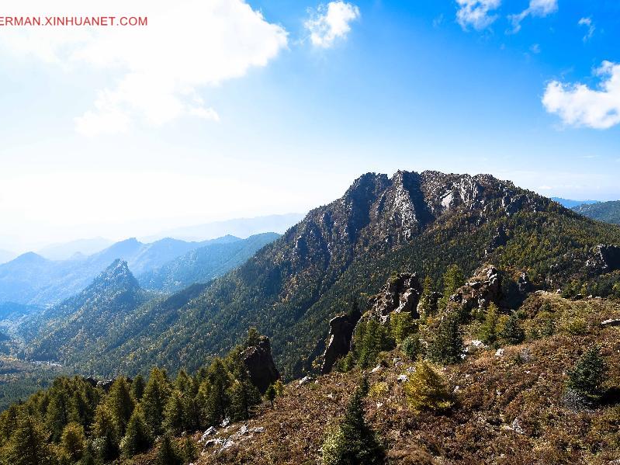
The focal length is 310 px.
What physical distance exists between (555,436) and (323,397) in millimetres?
33245

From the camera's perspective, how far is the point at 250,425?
50.4m

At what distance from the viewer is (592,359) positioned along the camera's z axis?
26.7m

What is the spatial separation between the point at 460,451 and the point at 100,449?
7177 centimetres

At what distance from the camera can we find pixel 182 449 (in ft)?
146

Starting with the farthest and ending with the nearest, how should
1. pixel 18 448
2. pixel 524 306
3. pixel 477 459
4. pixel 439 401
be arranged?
pixel 524 306 → pixel 18 448 → pixel 439 401 → pixel 477 459

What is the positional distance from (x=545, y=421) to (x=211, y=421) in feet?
208

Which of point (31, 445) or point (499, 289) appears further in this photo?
point (499, 289)

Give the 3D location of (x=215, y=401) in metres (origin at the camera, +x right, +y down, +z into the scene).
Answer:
(-20.00, 36.33, 66.82)

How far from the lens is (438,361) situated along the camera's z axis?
46.5 metres

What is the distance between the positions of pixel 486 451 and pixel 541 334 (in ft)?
97.2

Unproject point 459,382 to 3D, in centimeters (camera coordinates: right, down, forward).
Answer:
(1856, 1854, 3698)

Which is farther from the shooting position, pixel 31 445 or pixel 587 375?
pixel 31 445

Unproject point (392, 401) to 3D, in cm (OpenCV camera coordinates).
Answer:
(1005, 2051, 3665)

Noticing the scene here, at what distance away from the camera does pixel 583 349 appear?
35.5 metres

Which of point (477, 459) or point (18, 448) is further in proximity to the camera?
point (18, 448)

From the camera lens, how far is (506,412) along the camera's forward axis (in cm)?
2900

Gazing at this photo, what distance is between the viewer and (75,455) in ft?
217

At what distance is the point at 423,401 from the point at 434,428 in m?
2.59

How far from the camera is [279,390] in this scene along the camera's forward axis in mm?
72162

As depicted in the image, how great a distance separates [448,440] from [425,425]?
295 centimetres

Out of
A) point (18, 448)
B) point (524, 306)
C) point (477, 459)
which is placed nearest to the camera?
point (477, 459)

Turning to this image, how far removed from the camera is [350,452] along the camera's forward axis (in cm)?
2383
